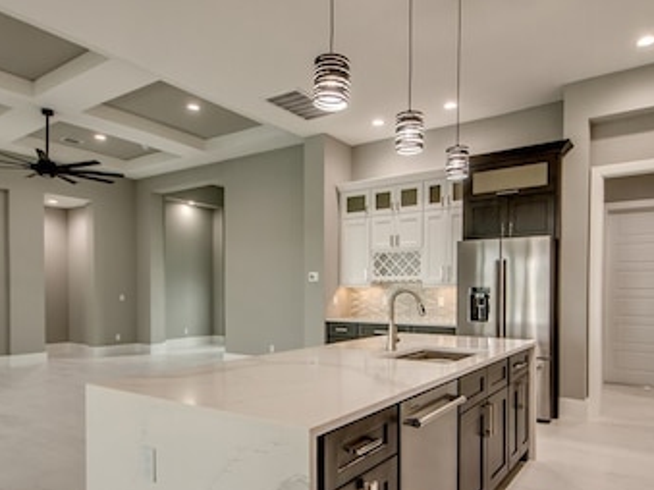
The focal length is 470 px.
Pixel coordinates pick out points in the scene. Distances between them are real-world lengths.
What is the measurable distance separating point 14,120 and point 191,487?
6.52 metres

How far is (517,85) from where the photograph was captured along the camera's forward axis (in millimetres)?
4960

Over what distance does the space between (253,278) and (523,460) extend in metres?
5.26

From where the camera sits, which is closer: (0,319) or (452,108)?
(452,108)

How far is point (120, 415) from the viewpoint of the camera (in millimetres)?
1687

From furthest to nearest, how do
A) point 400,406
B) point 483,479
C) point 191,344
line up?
point 191,344, point 483,479, point 400,406

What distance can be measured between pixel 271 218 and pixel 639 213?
17.0 ft

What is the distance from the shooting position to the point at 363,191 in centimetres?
647

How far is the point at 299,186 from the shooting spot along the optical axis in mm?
7314

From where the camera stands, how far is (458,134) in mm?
5861

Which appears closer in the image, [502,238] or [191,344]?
[502,238]

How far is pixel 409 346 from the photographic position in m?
3.06

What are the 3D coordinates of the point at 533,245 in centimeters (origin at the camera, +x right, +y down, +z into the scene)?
(206, 3, 467)

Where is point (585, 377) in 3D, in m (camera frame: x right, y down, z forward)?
(2.53, 1.30, 4.48)

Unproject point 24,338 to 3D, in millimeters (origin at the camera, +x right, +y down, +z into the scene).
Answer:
(-5062, 1602, 7932)

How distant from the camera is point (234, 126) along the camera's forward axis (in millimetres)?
7290

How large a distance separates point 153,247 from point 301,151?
13.2 ft

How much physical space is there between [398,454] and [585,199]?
3951 millimetres

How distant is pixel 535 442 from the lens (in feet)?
11.5

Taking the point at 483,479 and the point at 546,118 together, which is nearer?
the point at 483,479

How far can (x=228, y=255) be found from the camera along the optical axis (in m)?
8.12

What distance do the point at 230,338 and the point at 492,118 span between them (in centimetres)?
524

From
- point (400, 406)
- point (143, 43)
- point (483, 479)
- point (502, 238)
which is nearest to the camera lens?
point (400, 406)
